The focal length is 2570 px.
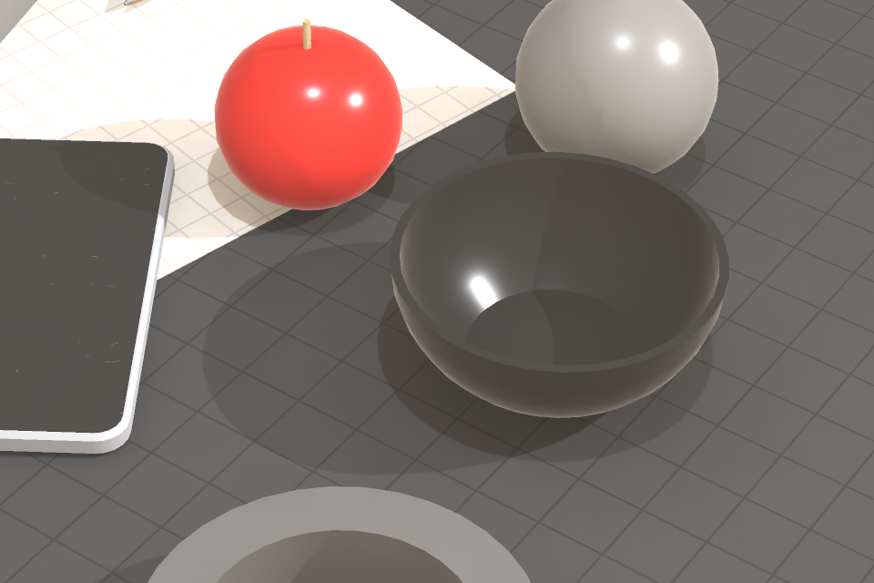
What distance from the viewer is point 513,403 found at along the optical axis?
2.446 ft

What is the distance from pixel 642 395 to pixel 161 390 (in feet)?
0.478

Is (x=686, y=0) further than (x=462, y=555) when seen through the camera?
Yes

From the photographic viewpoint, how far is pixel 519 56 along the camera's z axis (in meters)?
0.841

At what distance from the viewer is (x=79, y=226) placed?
32.40 inches

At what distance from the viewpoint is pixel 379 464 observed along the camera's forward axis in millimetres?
757

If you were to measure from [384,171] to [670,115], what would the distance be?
0.094m

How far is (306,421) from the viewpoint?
770mm

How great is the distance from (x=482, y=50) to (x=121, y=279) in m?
0.178

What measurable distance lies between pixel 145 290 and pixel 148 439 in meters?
0.058

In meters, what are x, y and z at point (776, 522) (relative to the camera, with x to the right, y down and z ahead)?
(0.098, 0.066, 0.741)

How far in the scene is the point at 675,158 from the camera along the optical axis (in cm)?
83.9

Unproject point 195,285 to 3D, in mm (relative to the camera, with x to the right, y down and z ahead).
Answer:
(-77, -2, 815)

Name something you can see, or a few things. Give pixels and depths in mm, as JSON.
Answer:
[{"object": "bowl", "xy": [558, 281], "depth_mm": 810}]

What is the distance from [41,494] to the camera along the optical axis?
0.745m

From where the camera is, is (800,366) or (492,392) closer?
(492,392)

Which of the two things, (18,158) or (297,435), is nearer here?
(297,435)

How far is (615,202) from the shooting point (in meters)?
0.804
